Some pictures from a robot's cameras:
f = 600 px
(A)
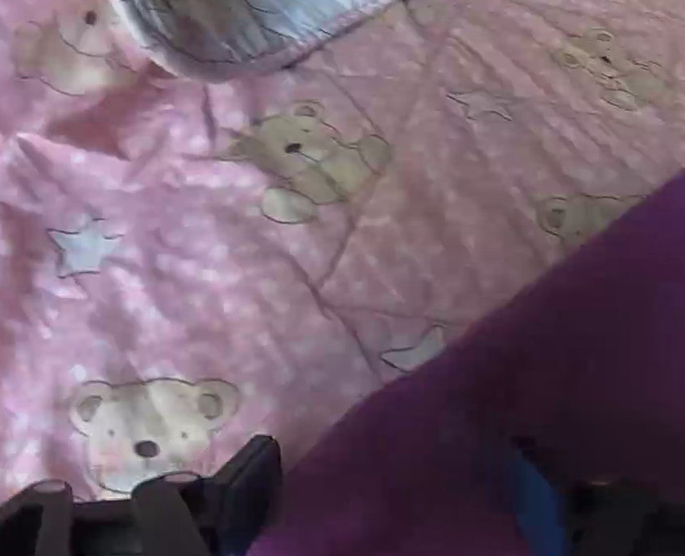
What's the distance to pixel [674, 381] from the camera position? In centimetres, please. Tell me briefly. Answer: Its depth is about 15.6 centimetres.
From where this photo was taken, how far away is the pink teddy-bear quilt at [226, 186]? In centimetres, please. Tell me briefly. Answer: Around 21.1 centimetres.
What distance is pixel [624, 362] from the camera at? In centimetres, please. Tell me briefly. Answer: 16.1 centimetres, roughly.
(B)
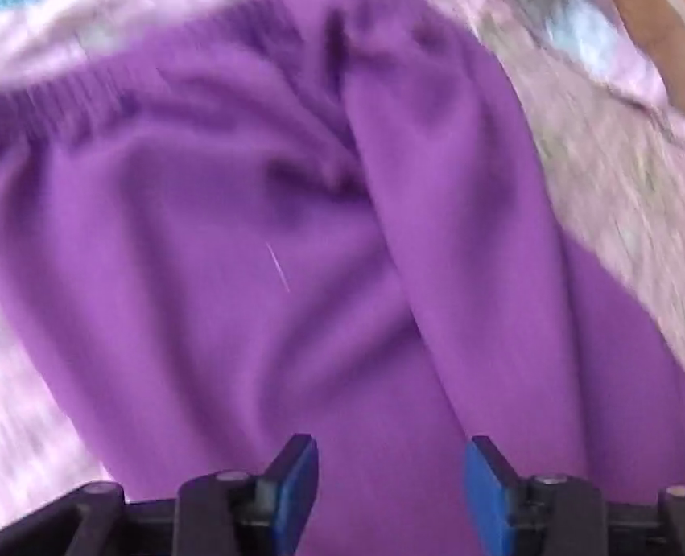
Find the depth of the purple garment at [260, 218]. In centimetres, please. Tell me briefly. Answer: Looks like 24.4 centimetres.
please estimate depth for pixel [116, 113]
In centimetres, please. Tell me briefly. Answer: About 23.8 centimetres.
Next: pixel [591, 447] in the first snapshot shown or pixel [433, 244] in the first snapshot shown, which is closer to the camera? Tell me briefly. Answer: Pixel [591, 447] in the first snapshot shown is the nearer one.
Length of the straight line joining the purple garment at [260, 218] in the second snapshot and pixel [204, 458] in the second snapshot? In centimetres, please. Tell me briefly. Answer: I get 10.1 centimetres.
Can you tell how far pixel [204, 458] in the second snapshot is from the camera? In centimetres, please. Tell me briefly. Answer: Roughly 18.7 centimetres from the viewpoint.
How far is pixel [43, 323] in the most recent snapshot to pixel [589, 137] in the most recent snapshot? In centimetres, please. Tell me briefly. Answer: Around 39.4 centimetres, point to point.
